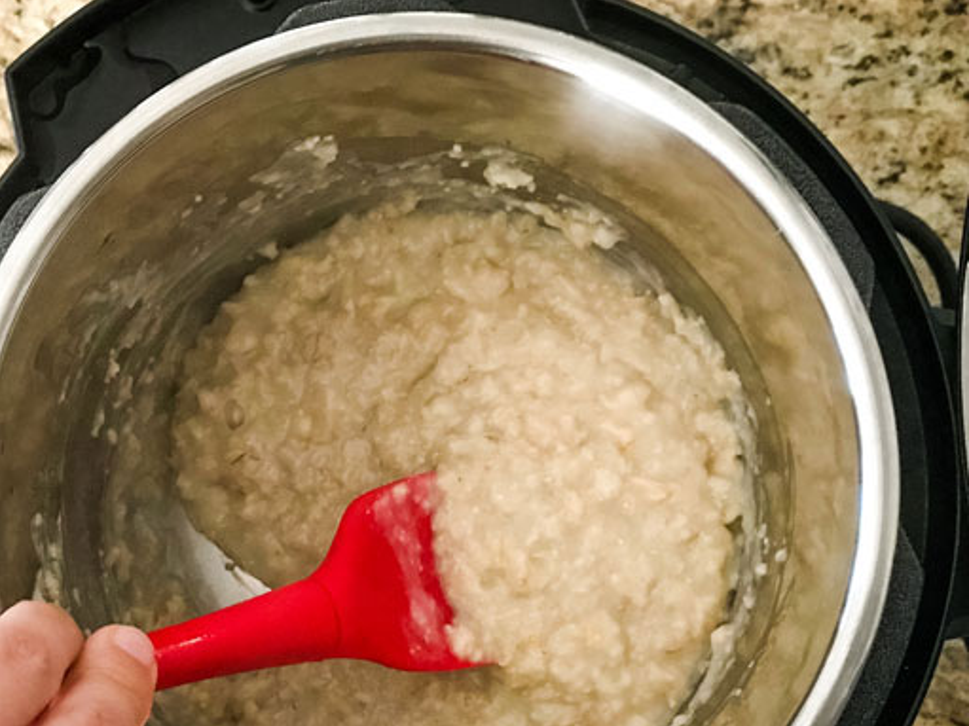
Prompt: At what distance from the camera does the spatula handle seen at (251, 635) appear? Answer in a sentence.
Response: The scene depth at the spatula handle seen at (251, 635) is 45.9 cm.

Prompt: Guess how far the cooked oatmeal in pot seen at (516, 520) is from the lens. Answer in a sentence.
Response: The cooked oatmeal in pot seen at (516, 520) sits 50.9 cm from the camera.

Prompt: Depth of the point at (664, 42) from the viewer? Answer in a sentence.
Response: In this image, the depth of the point at (664, 42) is roughly 46.6 cm.

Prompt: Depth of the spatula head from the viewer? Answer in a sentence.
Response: The spatula head lies at roughly 50.1 cm from the camera.

